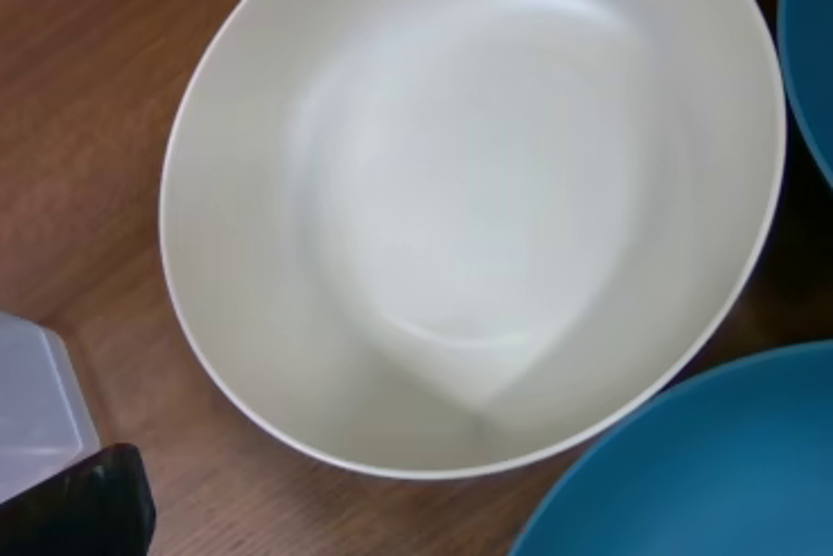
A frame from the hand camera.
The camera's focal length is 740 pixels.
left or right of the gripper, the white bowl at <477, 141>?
Left
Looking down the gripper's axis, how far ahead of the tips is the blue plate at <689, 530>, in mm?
79 mm
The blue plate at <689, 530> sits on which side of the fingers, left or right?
Right
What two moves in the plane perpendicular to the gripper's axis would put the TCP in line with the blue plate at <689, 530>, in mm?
48 mm right, 95 mm down
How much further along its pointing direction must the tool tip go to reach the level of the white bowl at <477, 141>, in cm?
19.1 cm
